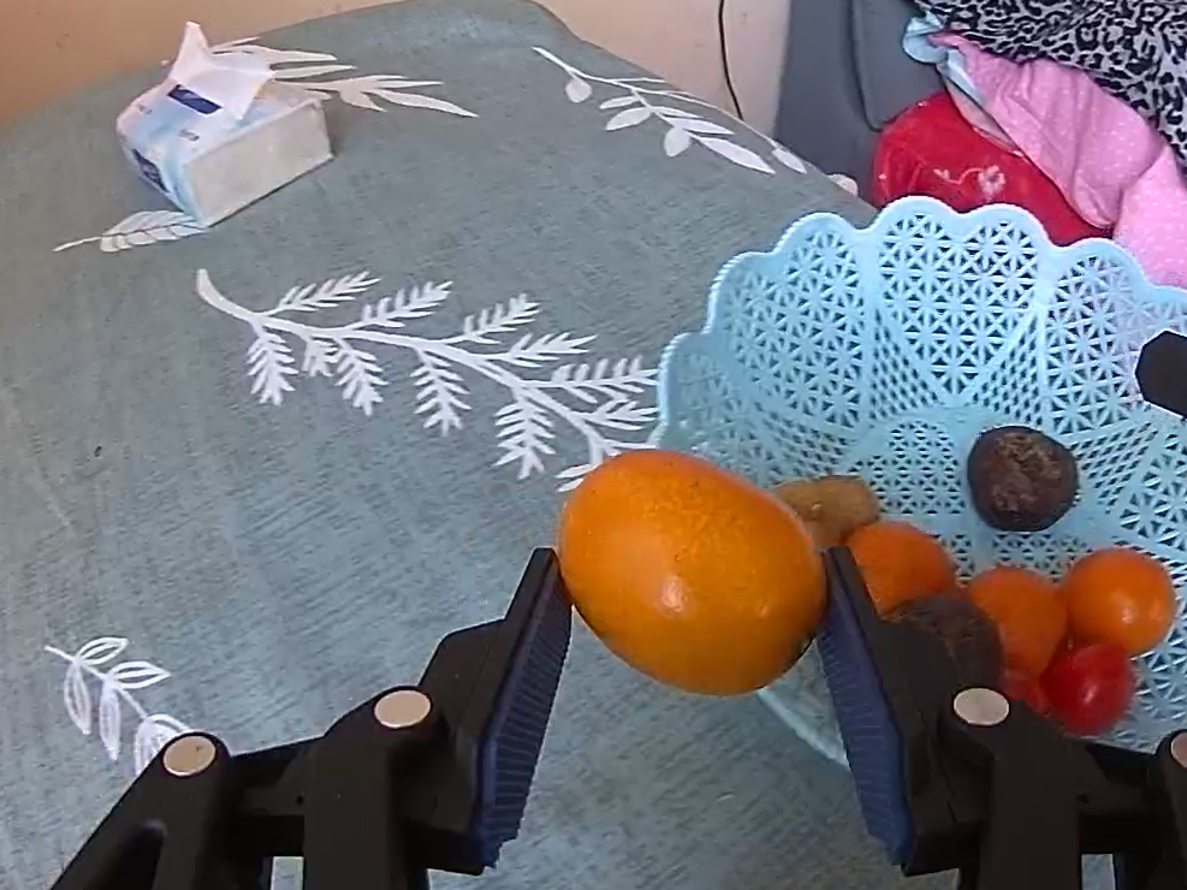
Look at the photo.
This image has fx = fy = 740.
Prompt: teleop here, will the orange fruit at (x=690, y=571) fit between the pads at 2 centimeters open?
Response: no

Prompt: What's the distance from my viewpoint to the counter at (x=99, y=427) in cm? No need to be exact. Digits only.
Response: 23

